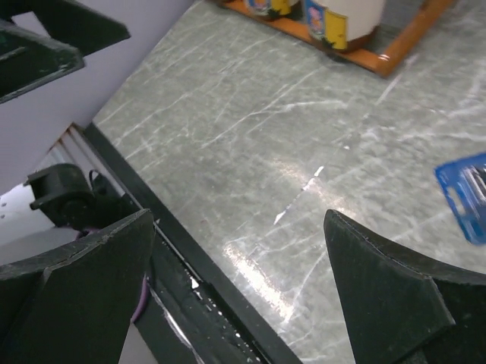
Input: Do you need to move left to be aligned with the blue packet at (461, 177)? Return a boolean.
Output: False
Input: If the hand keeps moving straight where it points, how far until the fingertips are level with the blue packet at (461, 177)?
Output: About 151 millimeters, forward only.
